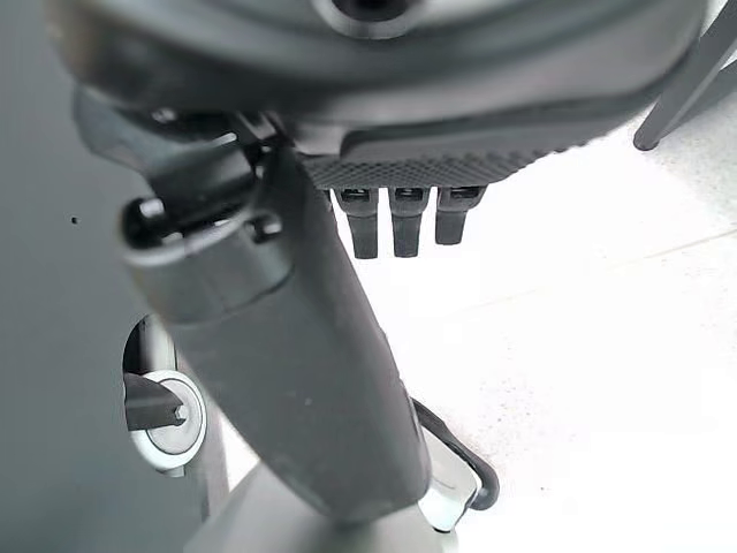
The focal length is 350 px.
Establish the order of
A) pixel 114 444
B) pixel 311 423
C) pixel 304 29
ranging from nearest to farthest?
1. pixel 304 29
2. pixel 311 423
3. pixel 114 444

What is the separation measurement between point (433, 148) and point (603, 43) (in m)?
0.028

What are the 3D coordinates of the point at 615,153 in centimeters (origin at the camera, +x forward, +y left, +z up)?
(49.4, -35.7, 18.7)

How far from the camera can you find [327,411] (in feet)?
0.243

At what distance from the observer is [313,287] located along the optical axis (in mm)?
62

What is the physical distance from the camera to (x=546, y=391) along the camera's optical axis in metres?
0.455

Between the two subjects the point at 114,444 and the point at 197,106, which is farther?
the point at 114,444

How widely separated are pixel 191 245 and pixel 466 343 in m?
0.478

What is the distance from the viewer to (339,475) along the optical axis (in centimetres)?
8.6

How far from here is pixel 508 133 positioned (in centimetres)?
6.3

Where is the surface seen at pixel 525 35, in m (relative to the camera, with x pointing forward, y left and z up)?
(0.048, -0.022, 0.035)

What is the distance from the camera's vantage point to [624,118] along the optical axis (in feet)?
0.191

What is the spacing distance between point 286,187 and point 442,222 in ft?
0.318

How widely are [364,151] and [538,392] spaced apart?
1.595 feet

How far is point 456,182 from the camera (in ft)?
0.285

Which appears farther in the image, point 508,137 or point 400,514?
point 400,514

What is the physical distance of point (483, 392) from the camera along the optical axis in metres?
0.471

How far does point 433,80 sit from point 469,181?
3.8cm

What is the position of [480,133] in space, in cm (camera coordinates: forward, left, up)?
(6.2, -2.1, 2.7)

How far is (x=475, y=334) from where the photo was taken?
1.606 feet

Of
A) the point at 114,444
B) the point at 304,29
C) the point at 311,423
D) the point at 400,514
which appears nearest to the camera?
the point at 304,29

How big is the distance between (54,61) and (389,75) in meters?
0.716

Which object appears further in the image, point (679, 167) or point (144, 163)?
point (679, 167)
